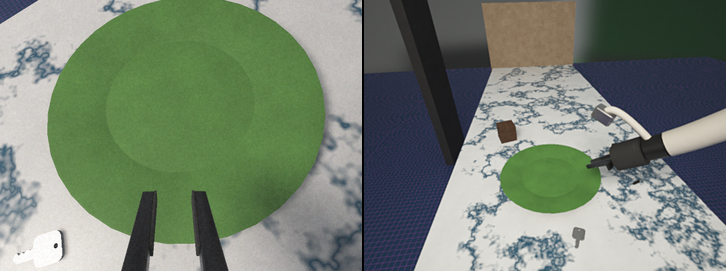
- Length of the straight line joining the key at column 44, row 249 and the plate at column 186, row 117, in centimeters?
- Close to 16.9 cm.
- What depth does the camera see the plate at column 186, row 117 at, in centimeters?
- Maybe 20.5 cm.
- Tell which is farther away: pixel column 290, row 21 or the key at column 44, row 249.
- That would be pixel column 290, row 21.
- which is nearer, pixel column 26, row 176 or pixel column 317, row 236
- The closer one is pixel column 317, row 236.
